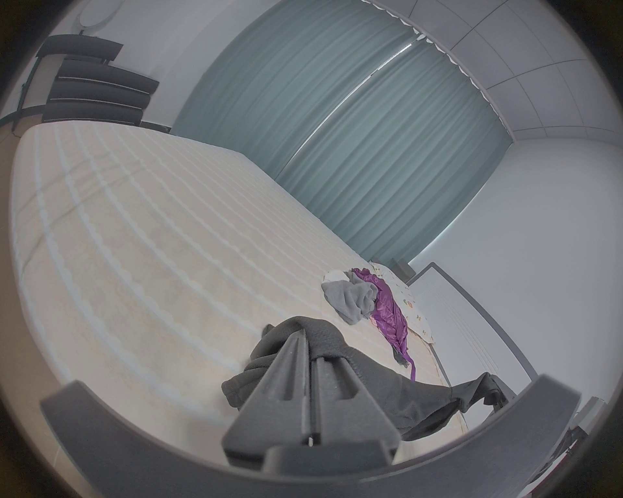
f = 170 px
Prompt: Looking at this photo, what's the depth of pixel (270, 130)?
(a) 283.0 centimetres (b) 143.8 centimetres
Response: b

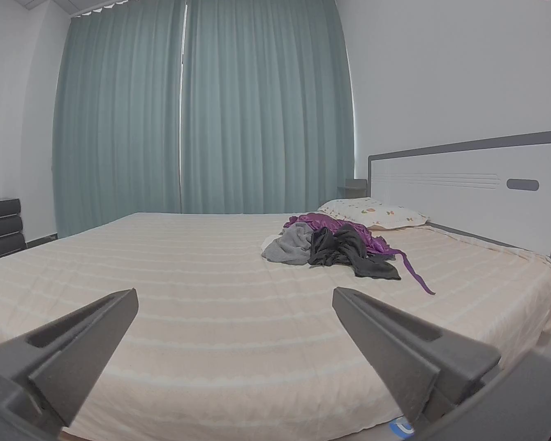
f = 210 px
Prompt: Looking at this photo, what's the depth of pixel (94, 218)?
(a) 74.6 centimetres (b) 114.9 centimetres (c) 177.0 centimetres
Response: c

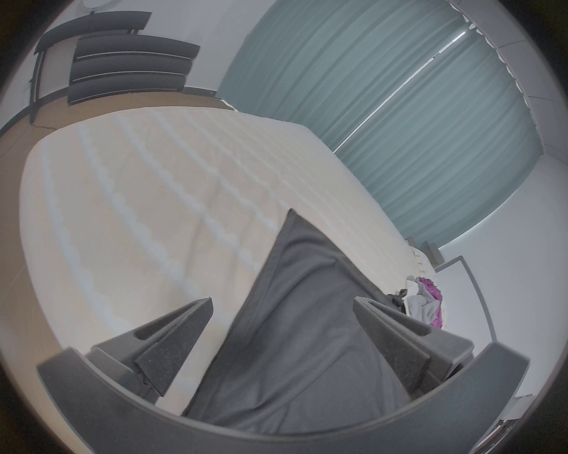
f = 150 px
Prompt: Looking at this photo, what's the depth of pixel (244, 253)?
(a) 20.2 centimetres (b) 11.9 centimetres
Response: a

